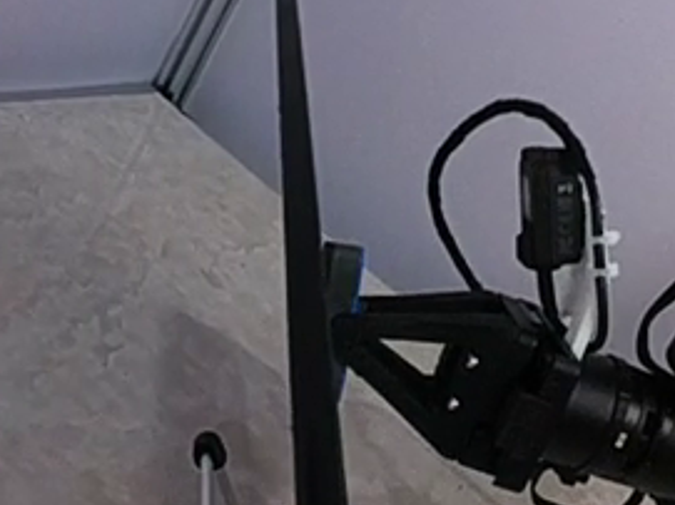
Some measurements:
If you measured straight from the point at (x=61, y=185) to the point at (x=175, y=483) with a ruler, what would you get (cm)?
27.1 centimeters
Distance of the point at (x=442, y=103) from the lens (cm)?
80.6 centimeters
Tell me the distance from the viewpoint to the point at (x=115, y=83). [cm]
86.3 centimeters
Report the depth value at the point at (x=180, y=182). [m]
0.736 meters
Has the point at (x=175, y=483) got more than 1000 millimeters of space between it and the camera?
Nope
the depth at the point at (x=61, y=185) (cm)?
63.4 centimeters
